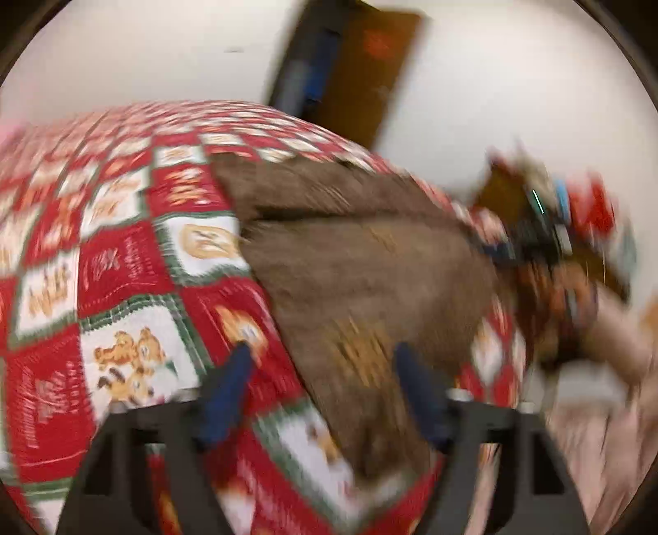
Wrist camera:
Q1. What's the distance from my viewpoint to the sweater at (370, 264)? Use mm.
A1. 245 mm

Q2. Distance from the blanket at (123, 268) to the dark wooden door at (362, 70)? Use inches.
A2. 108.5 in

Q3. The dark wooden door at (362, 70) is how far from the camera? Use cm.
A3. 185.0 cm

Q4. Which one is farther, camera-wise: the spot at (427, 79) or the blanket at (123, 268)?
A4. the spot at (427, 79)

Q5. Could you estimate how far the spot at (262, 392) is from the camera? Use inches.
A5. 5.0 in

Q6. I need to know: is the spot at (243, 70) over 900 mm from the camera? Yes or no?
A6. yes

